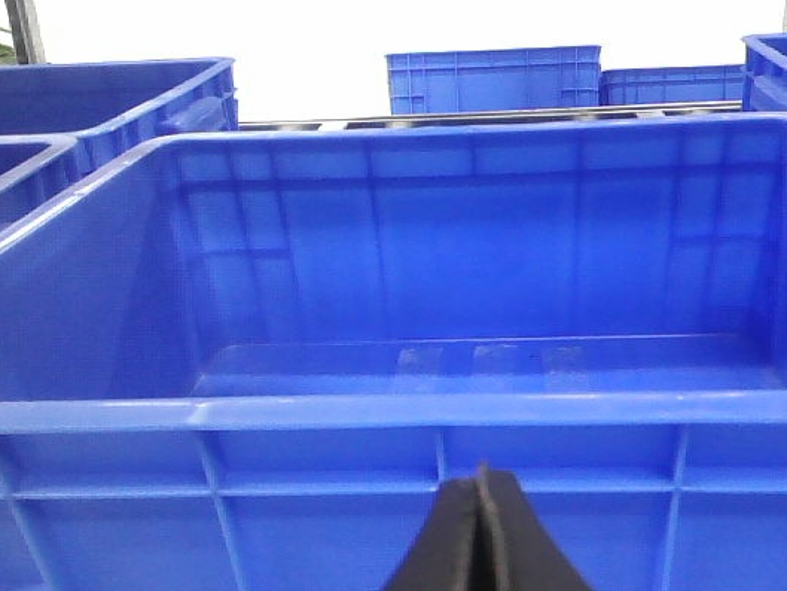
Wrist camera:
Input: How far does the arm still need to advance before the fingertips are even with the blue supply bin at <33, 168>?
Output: 0.348 metres
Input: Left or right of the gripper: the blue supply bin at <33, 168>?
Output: Left
